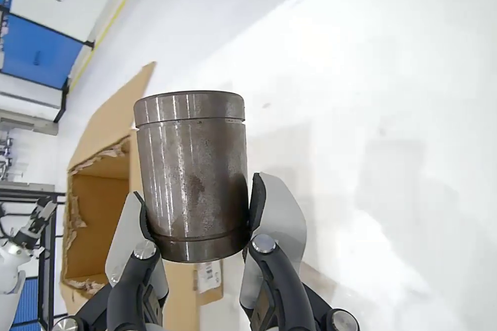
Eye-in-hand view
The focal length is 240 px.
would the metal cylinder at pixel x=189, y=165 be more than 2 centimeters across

yes

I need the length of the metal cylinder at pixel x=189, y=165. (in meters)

0.071 meters

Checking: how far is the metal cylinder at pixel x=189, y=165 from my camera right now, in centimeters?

9.8 centimeters

